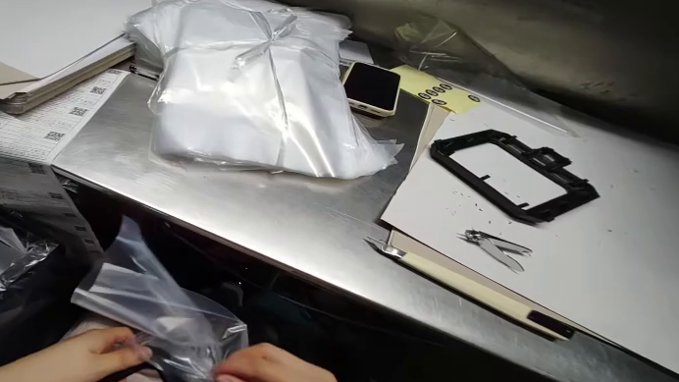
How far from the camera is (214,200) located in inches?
9.92

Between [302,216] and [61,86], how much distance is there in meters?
0.282

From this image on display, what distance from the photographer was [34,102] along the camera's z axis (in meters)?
0.198

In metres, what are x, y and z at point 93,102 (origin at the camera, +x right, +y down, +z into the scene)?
(-0.232, -0.126, 0.254)

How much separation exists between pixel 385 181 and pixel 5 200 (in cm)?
40.3

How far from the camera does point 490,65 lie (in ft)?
2.243

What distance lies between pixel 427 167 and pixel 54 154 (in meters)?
0.382

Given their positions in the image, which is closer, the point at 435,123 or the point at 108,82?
the point at 108,82

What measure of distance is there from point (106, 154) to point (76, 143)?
33 mm

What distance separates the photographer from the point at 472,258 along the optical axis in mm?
340

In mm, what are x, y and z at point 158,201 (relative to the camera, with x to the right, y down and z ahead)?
(-136, 10, 224)

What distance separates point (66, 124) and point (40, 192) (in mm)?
95

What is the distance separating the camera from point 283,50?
0.370m

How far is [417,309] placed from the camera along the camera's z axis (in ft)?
0.916

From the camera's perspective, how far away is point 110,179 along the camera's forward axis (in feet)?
0.691

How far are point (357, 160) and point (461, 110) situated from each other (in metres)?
0.266

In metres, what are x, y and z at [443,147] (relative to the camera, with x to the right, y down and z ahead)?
(0.102, -0.064, 0.443)

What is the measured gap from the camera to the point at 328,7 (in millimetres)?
570

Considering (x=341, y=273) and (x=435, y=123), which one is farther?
(x=435, y=123)

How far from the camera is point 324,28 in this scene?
469 millimetres
